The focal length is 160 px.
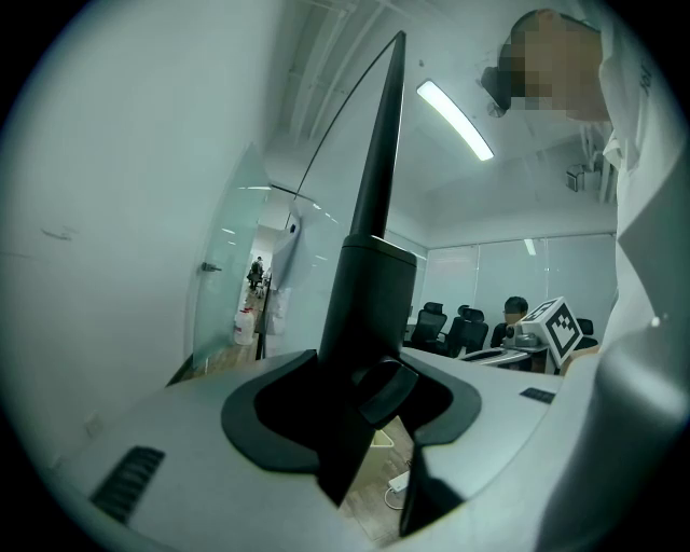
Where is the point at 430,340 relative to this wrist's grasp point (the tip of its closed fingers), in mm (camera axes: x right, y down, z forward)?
(1131, 869, 1885)

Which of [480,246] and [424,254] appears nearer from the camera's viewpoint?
[480,246]

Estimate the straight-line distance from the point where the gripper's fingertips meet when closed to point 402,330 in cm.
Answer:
3.6

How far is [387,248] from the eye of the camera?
0.295ft

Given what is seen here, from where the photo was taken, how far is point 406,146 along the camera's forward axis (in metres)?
2.083

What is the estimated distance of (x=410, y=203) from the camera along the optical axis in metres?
2.967

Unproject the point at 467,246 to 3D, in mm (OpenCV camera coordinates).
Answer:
(2096, -463, 2457)

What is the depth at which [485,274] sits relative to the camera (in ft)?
6.922

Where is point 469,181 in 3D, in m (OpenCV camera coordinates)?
(2.308, -1.727, 2.417)

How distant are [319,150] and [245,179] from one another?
1340 mm

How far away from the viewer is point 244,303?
7.092ft

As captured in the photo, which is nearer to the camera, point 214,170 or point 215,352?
point 214,170

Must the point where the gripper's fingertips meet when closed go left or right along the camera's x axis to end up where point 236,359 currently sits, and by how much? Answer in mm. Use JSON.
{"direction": "left", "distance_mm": 1287}

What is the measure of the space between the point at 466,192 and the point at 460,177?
30.9 cm

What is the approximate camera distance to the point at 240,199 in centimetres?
148.9

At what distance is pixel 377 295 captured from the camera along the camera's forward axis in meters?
0.086

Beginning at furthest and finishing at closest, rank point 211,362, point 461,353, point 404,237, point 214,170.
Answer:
point 404,237
point 461,353
point 211,362
point 214,170

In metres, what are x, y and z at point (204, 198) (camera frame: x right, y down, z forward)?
(-1.120, -0.580, 0.969)

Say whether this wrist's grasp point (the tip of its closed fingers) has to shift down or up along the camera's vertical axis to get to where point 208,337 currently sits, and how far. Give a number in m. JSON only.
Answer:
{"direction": "down", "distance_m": 0.637}

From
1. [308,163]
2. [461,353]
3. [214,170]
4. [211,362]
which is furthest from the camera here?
[308,163]

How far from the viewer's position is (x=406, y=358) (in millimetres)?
88

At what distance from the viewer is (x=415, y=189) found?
3015mm

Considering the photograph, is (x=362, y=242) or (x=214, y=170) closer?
(x=362, y=242)

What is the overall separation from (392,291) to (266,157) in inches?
106.39

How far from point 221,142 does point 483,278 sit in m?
3.544

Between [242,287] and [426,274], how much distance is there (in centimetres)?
324.4

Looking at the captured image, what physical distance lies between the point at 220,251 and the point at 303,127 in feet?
6.942
